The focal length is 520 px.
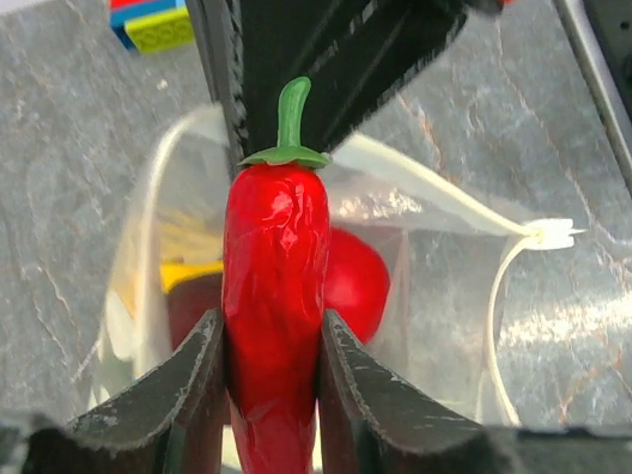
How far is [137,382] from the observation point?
0.090m

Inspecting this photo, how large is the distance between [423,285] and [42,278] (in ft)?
0.990

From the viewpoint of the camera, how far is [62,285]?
0.403m

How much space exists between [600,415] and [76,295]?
1.227 feet

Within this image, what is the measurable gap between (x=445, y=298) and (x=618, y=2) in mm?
256

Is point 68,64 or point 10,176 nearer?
point 10,176

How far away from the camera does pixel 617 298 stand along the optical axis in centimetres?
33.4

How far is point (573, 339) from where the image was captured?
329 mm

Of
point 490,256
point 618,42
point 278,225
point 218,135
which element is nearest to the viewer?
point 278,225

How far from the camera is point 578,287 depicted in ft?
1.113

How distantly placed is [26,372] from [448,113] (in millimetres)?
379

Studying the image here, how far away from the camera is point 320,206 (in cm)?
11.9

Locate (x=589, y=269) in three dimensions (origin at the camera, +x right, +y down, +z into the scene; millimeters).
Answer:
(174, 21, 342)

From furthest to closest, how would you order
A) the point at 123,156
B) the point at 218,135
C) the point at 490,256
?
the point at 123,156 → the point at 490,256 → the point at 218,135

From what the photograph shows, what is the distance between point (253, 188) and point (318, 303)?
3.2 centimetres

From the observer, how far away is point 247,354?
0.396ft

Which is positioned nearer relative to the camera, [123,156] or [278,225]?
[278,225]

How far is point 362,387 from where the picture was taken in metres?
0.089

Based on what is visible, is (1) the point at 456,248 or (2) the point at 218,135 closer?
(2) the point at 218,135

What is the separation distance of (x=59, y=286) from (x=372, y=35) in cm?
36.0

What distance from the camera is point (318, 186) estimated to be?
0.121m

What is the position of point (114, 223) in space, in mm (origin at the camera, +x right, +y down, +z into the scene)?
(-166, -11, 415)

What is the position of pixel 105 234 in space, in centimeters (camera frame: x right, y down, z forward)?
(-17.3, -0.3, 41.4)
